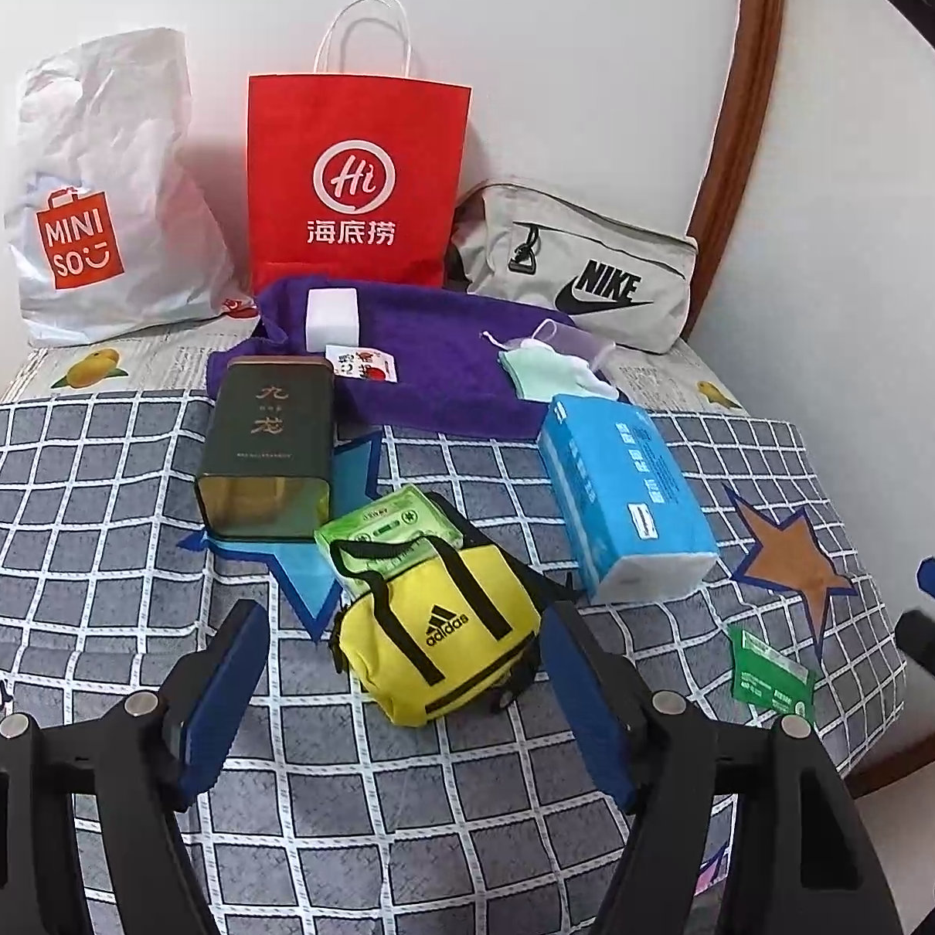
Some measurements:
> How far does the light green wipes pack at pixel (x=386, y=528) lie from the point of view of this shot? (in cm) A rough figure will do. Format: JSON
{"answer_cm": 28}
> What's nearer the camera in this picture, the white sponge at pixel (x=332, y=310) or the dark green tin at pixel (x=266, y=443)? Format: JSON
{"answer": "dark green tin"}
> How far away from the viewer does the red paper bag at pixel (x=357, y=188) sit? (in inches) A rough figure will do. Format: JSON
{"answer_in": 17}
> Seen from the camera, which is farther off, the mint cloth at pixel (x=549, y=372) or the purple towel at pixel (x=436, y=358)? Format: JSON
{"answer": "purple towel"}
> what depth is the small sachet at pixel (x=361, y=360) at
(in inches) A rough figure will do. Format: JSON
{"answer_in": 17}
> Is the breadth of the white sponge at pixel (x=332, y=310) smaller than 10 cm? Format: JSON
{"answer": true}
